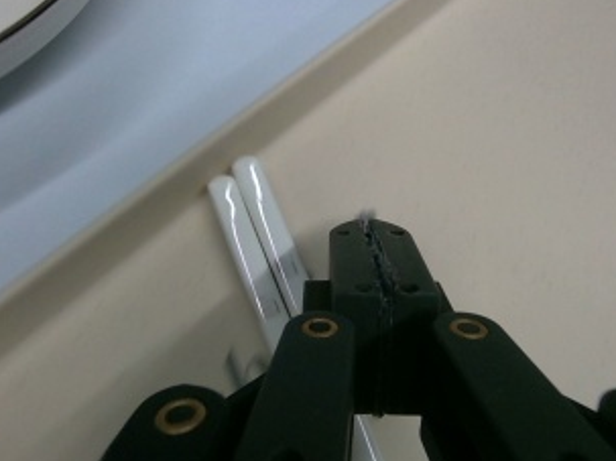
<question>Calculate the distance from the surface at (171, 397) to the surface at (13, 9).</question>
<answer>123 mm</answer>
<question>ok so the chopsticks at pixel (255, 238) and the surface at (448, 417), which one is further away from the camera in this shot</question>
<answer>the chopsticks at pixel (255, 238)</answer>
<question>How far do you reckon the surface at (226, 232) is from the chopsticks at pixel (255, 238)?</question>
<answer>8 mm</answer>
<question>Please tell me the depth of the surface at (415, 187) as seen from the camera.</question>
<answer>129 mm</answer>
